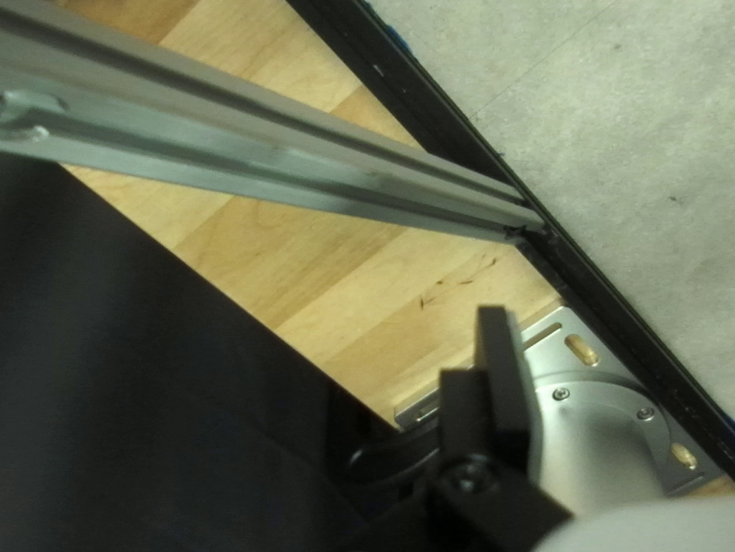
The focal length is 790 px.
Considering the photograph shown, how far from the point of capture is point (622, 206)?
39.5 centimetres

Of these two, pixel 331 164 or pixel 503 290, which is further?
pixel 503 290

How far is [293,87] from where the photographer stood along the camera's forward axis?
361 mm

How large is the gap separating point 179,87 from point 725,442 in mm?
434

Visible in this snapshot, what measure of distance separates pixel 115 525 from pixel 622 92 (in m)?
0.350

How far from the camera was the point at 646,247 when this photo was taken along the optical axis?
40.9 cm

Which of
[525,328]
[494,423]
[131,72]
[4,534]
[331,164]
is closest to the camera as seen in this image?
[494,423]

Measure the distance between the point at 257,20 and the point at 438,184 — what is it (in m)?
0.129

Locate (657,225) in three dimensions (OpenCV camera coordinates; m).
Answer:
(0.149, -0.026, 0.401)

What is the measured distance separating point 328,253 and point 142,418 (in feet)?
0.526

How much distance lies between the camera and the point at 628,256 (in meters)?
0.411

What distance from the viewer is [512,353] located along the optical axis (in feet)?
0.414

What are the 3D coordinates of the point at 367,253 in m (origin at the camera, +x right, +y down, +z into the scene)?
(0.000, -0.012, 0.412)

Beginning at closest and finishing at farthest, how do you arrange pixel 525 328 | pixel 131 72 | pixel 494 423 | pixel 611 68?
pixel 494 423 < pixel 131 72 < pixel 611 68 < pixel 525 328

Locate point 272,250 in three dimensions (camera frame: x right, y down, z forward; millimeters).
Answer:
(-49, -13, 411)

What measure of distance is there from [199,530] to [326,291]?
0.586 ft

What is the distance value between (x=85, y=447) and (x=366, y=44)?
0.269m

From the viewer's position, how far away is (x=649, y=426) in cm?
46.1

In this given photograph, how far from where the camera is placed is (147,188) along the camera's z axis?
15.36 inches

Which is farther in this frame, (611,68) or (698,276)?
(698,276)

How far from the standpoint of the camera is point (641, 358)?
1.436 feet

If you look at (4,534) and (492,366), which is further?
(4,534)

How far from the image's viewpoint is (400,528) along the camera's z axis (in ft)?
0.339
